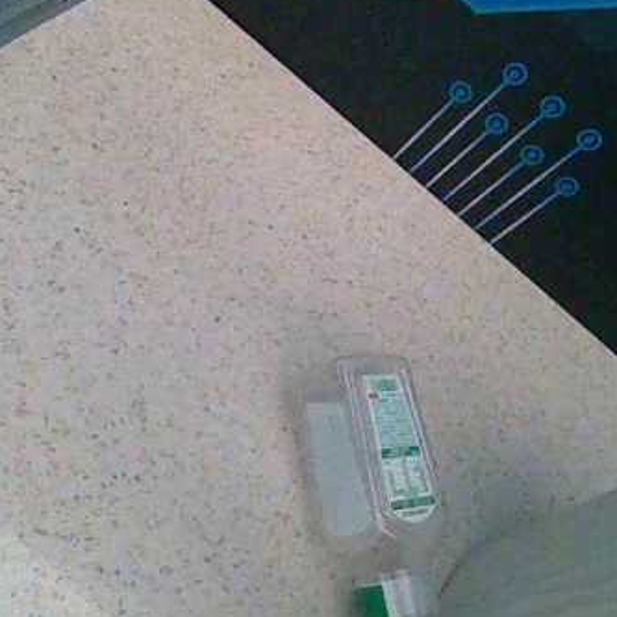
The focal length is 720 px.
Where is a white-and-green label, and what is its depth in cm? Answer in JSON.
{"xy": [397, 432], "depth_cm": 38.2}
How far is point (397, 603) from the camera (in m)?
0.356
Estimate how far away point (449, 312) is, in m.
0.546
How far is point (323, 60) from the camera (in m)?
0.589
